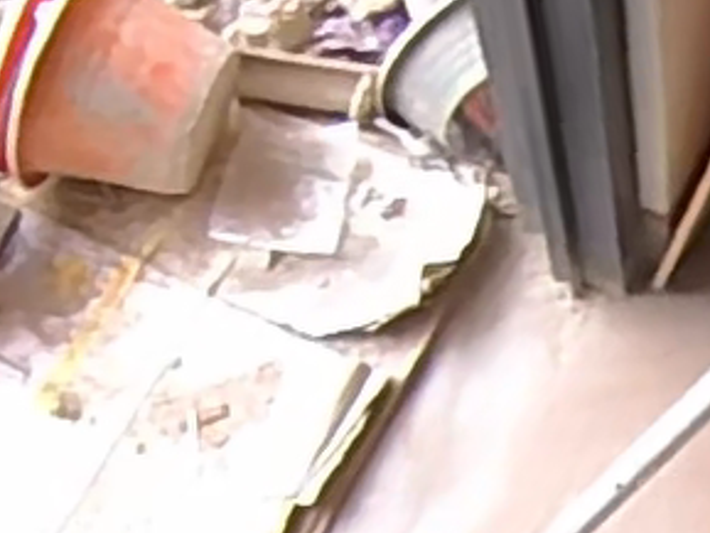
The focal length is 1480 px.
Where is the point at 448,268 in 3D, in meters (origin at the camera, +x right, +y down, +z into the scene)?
(0.085, 0.002, 1.378)

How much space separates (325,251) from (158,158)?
18.5cm

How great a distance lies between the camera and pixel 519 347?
135.1 centimetres

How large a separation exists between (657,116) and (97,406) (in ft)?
1.920

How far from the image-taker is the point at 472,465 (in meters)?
1.294

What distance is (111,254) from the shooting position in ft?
4.867

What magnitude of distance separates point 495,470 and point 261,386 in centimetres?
23.7

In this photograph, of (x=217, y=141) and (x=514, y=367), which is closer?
(x=514, y=367)

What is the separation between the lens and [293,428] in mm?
1346

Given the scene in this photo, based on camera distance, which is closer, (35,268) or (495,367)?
(495,367)

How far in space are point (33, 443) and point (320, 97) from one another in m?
0.456

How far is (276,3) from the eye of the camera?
1546 millimetres

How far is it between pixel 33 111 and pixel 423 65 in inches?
14.55

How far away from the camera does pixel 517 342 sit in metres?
1.356

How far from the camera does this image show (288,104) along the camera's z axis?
1.520 m

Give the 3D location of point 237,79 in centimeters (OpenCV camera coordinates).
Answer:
(-12.1, -19.1, 151.3)

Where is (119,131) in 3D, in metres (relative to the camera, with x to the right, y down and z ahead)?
(-0.221, -0.127, 1.380)

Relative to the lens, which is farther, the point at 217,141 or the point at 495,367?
the point at 217,141

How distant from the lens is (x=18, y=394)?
56.14 inches

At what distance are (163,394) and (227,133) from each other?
0.931 ft

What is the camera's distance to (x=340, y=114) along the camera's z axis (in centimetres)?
151.4
